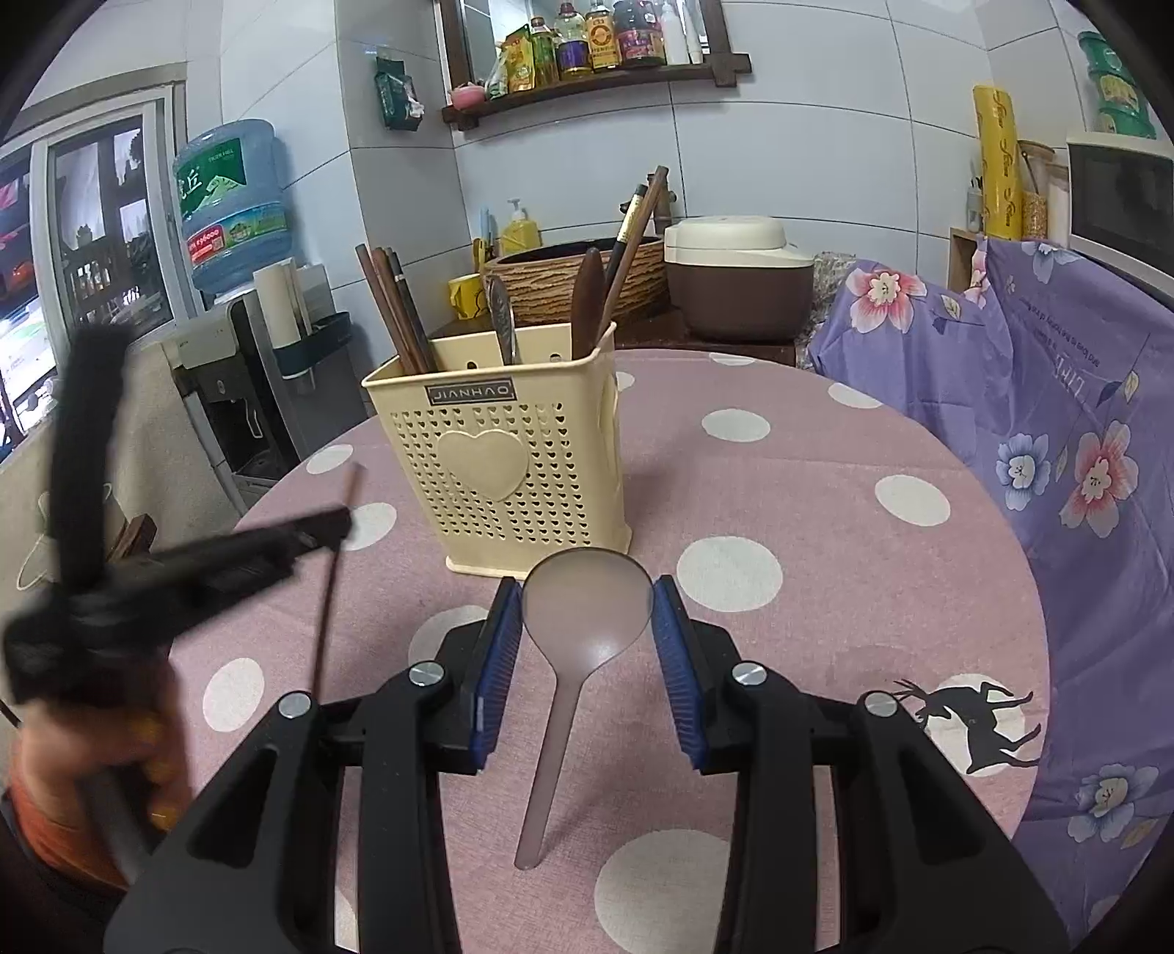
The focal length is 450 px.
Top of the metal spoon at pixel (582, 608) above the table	129 mm
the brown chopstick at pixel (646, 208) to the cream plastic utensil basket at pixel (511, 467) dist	172 mm
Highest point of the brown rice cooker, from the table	184 mm
